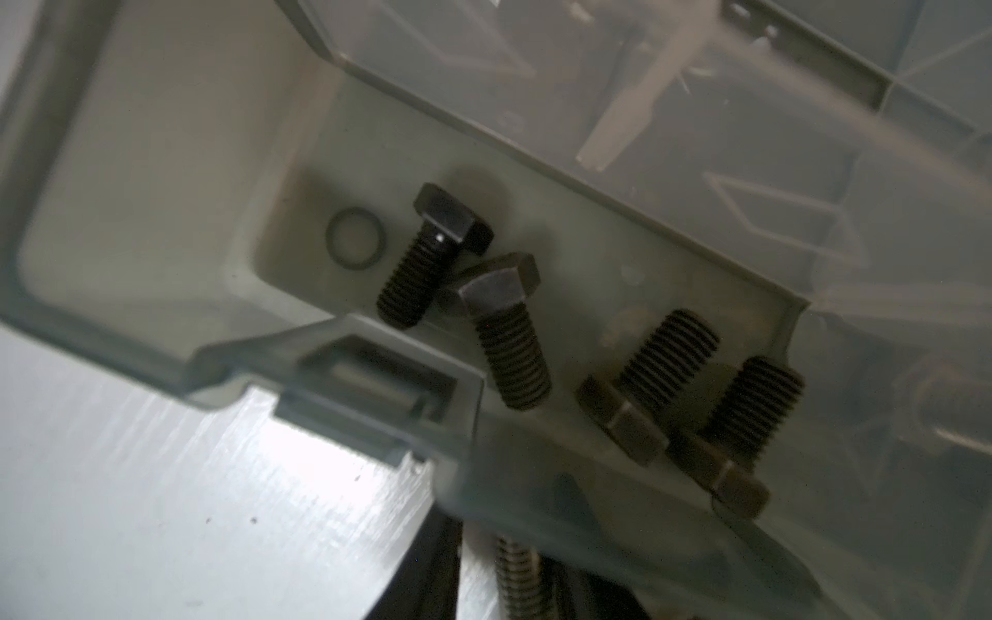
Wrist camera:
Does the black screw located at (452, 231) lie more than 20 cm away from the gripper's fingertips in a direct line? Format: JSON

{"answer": false}

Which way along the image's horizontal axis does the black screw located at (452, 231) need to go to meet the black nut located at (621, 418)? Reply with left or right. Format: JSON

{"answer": "right"}

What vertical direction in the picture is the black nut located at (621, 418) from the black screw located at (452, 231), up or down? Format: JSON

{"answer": "down"}

